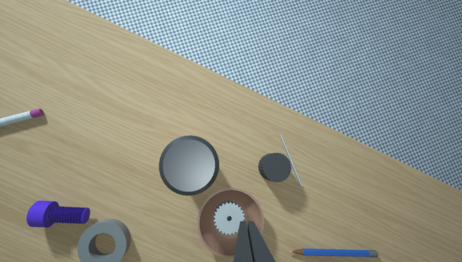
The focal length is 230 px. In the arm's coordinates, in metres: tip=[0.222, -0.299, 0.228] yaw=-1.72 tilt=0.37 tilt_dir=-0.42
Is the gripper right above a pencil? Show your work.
Pencil: at (336, 252)
Going straight down, the gripper lands at: (220, 185)
Error right in the picture ~ 0.166 m
Error up in the picture ~ -0.094 m
Picture right, in the arm's axes = (cos(yaw), sin(yaw)) = (cos(-1.72), sin(-1.72)) = (-0.149, -0.989)
Picture up, in the arm's axes = (-sin(yaw), cos(yaw)) = (0.989, -0.149)
Move = error right * picture right + error up * picture up = 0.166 * (-0.149, -0.989) + (-0.094) * (0.989, -0.149) = (-0.118, -0.150) m
Goal = tip + move = (0.222, -0.299) + (-0.118, -0.150) = (0.104, -0.449) m
Length of the move = sqrt((-0.118)**2 + (-0.150)**2) = 0.191 m
Lined up (within 0.02 m)? 0.191 >= 0.02, so no
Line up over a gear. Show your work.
Gear: at (229, 221)
Going straight down, the gripper lands at: (220, 185)
Error right in the picture ~ 0.011 m
Error up in the picture ~ -0.044 m
Picture right, in the arm's axes = (cos(yaw), sin(yaw)) = (cos(-1.72), sin(-1.72)) = (-0.149, -0.989)
Picture up, in the arm's axes = (-sin(yaw), cos(yaw)) = (0.989, -0.149)
Move = error right * picture right + error up * picture up = 0.011 * (-0.149, -0.989) + (-0.044) * (0.989, -0.149) = (-0.045, -0.004) m
Goal = tip + move = (0.222, -0.299) + (-0.045, -0.004) = (0.177, -0.303) m
Length of the move = sqrt((-0.045)**2 + (-0.004)**2) = 0.045 m
Lined up before the move (within 0.02 m)? 0.045 >= 0.02, so no
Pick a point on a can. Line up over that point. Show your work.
Can: at (189, 165)
Going straight down, the gripper lands at: (220, 185)
Error right in the picture ~ -0.037 m
Error up in the picture ~ 0.031 m
Picture right, in the arm's axes = (cos(yaw), sin(yaw)) = (cos(-1.72), sin(-1.72)) = (-0.149, -0.989)
Picture up, in the arm's axes = (-sin(yaw), cos(yaw)) = (0.989, -0.149)
Move = error right * picture right + error up * picture up = -0.037 * (-0.149, -0.989) + 0.031 * (0.989, -0.149) = (0.036, 0.032) m
Goal = tip + move = (0.222, -0.299) + (0.036, 0.032) = (0.258, -0.267) m
Length of the move = sqrt(0.036**2 + 0.032**2) = 0.048 m
Lined up before the move (within 0.02 m)? 0.048 >= 0.02, so no
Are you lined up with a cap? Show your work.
Cap: at (274, 167)
Going straight down, the gripper lands at: (220, 185)
Error right in the picture ~ 0.072 m
Error up in the picture ~ 0.027 m
Picture right, in the arm's axes = (cos(yaw), sin(yaw)) = (cos(-1.72), sin(-1.72)) = (-0.149, -0.989)
Picture up, in the arm's axes = (-sin(yaw), cos(yaw)) = (0.989, -0.149)
Move = error right * picture right + error up * picture up = 0.072 * (-0.149, -0.989) + 0.027 * (0.989, -0.149) = (0.016, -0.075) m
Goal = tip + move = (0.222, -0.299) + (0.016, -0.075) = (0.238, -0.374) m
Length of the move = sqrt(0.016**2 + (-0.075)**2) = 0.077 m
Lined up (within 0.02 m)? 0.077 >= 0.02, so no
